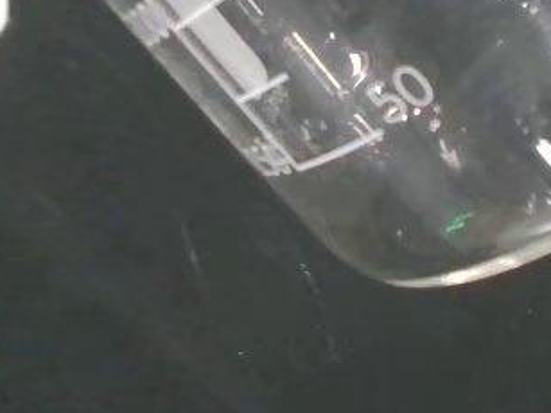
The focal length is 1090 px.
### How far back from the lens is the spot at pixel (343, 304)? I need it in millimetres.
305 mm

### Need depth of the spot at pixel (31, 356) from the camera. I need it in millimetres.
264 mm

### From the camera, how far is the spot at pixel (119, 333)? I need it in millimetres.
274 mm

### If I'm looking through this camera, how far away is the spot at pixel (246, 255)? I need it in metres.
0.291 m

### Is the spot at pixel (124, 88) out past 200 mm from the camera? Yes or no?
yes

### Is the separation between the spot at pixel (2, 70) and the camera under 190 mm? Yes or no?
no

